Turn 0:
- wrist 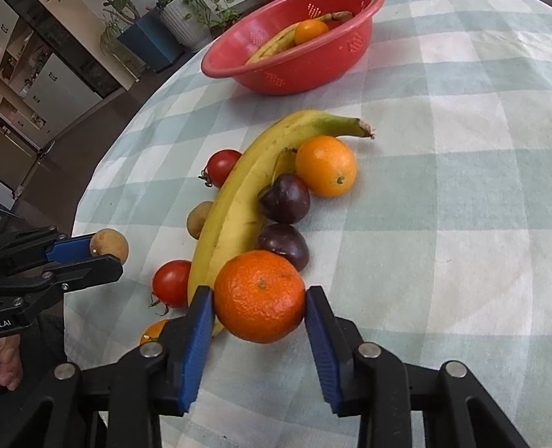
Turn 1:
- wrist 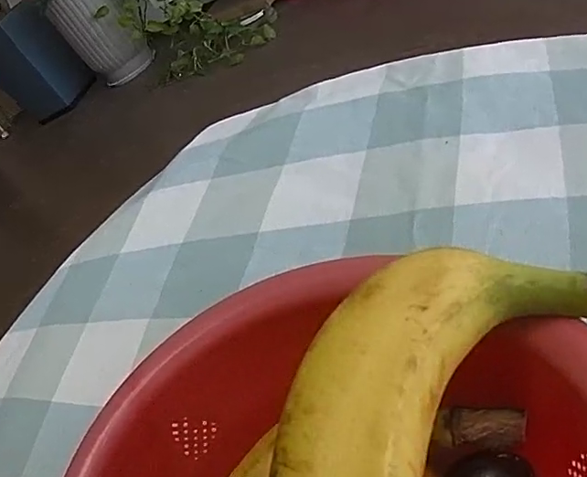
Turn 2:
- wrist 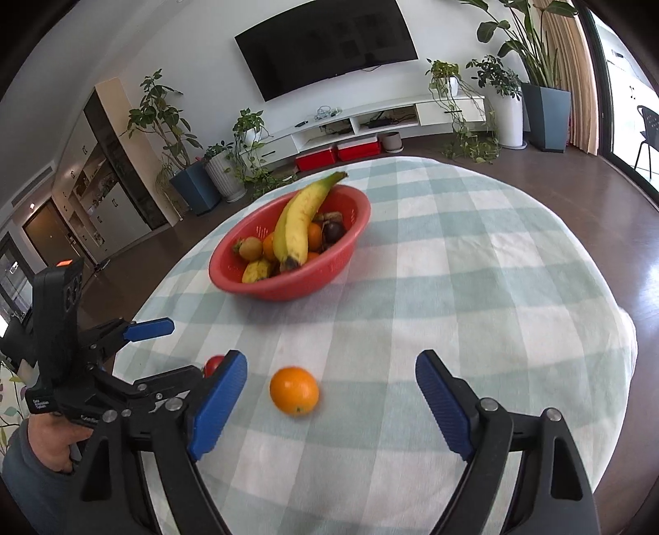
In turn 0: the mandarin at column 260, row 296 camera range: 10.9 cm.
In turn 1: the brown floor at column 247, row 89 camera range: 159.7 cm.
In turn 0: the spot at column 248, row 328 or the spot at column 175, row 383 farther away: The spot at column 248, row 328.
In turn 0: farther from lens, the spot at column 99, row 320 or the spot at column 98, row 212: The spot at column 98, row 212.
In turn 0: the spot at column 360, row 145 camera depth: 19.2 cm.
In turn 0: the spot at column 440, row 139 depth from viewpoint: 16.3 cm.
